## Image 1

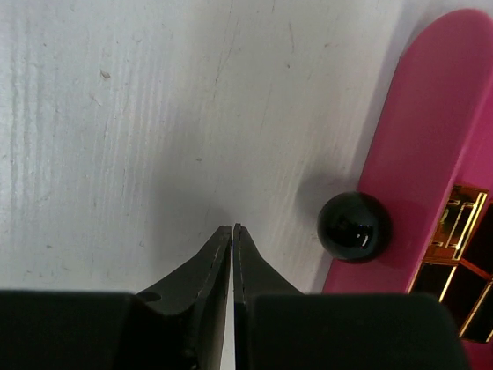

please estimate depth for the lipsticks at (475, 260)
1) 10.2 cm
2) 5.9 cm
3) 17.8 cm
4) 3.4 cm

3)

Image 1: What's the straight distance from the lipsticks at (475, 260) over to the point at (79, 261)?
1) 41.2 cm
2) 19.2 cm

2)

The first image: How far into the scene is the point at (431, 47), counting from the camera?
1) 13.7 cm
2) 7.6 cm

1)

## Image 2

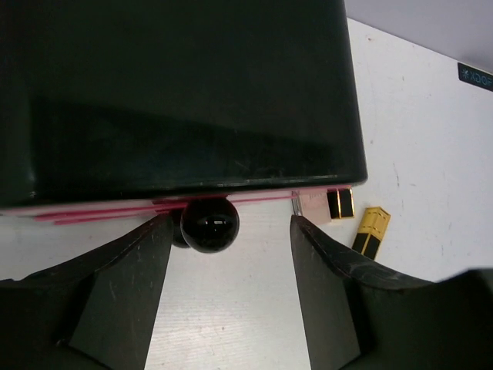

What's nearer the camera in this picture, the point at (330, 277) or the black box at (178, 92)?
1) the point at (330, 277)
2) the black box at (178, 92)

1)

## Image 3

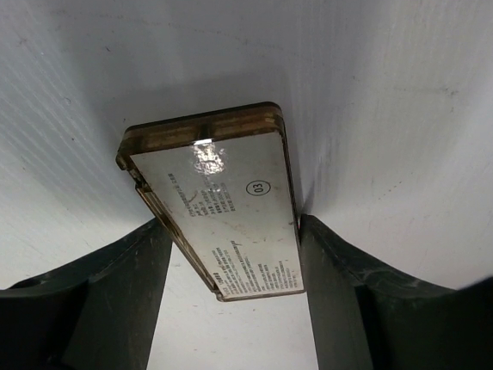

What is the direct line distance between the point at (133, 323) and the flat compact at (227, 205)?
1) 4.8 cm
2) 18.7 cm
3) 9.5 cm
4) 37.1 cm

1)

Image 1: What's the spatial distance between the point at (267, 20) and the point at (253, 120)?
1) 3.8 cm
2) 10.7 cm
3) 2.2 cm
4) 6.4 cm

1)

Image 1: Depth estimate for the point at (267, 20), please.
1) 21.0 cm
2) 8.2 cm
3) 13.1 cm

3)

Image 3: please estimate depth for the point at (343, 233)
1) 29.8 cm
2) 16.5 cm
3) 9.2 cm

2)

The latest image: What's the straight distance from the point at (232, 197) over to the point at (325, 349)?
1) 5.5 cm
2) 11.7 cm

1)

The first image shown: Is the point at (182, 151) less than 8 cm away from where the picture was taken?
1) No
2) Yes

1)

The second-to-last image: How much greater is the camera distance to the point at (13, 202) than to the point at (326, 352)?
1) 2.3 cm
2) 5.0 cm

1)

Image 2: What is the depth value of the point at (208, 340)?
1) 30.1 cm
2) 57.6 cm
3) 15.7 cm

1)

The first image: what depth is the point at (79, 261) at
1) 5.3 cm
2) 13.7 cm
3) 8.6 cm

2)

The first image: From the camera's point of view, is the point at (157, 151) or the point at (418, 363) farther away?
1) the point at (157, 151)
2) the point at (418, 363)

1)

